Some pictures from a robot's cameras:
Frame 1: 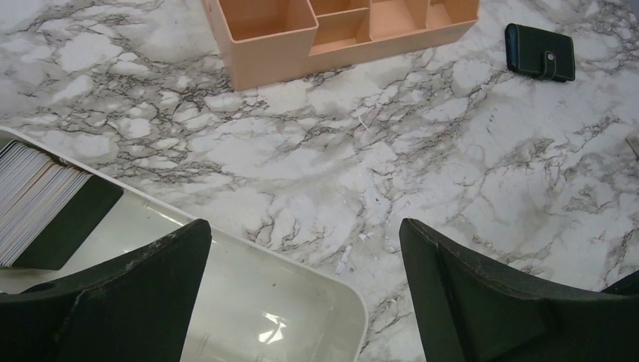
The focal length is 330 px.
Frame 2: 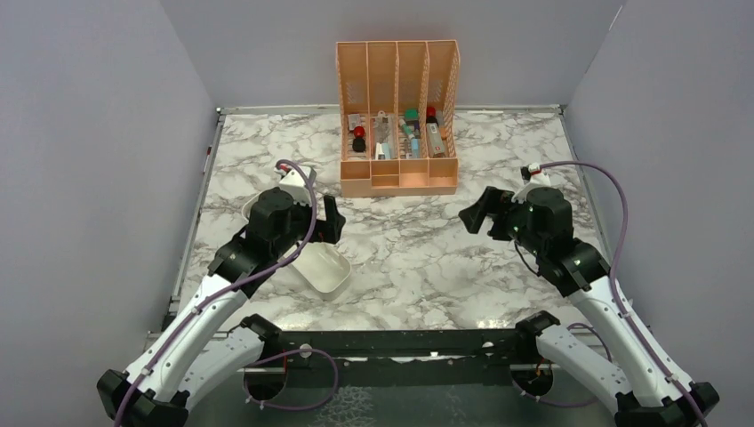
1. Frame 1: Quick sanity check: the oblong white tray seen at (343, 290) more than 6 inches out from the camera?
Yes
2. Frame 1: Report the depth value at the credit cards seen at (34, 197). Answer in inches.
9.7
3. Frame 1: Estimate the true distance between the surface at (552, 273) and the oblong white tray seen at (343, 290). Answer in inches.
11.8
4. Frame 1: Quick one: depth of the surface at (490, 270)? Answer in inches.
3.4
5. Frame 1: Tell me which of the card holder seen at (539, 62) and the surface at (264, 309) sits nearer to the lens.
surface at (264, 309)
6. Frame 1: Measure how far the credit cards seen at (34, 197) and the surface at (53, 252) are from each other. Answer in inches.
2.0
